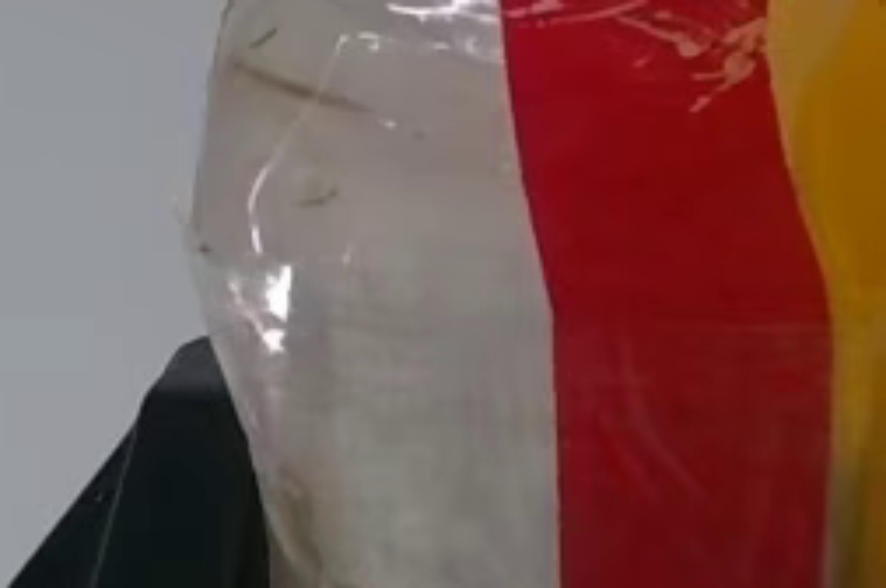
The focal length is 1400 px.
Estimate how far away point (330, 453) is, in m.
0.07
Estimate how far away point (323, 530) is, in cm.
6.9
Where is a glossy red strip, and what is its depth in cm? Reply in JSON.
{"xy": [677, 250], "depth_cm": 6.3}
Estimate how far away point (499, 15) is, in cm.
6.6
